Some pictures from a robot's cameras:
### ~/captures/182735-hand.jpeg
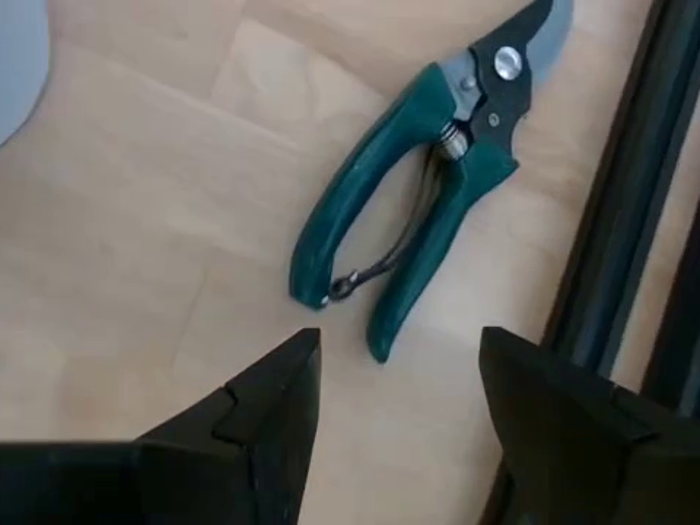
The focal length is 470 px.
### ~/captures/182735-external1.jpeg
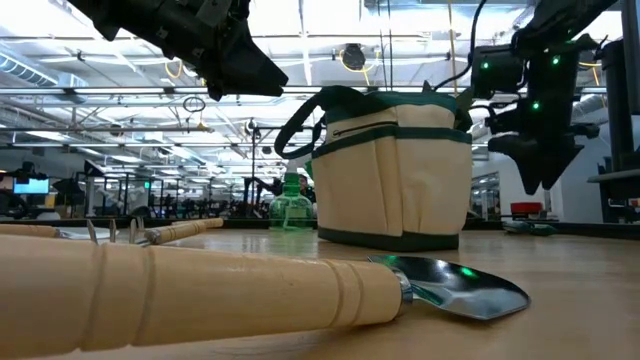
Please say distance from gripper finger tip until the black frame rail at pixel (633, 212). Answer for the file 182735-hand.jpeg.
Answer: around 137 mm
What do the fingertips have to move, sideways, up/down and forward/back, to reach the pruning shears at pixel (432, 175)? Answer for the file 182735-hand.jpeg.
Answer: right 20 mm, up 24 mm and forward 85 mm
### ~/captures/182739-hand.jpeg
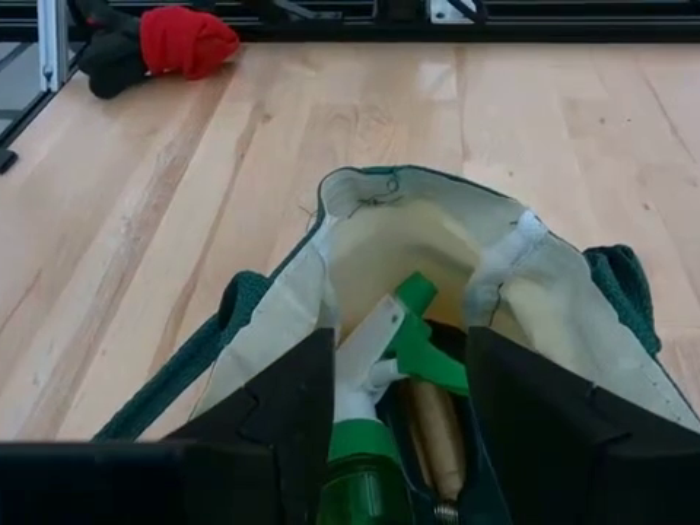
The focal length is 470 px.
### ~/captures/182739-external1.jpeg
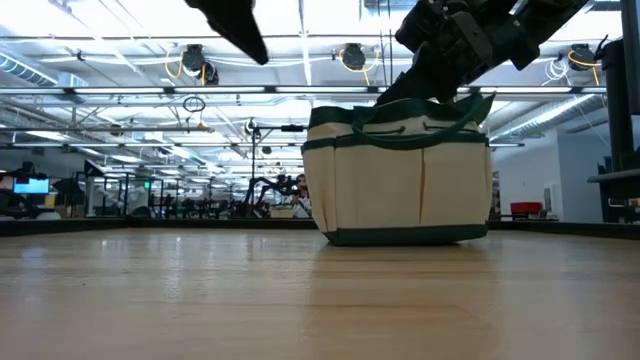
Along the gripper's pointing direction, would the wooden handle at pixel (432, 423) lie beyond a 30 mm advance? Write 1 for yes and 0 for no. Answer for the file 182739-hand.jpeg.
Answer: 1
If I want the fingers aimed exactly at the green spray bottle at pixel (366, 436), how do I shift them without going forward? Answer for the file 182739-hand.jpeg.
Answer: left 6 mm and down 61 mm
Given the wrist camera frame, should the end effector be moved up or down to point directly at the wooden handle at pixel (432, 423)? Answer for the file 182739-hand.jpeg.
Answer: down
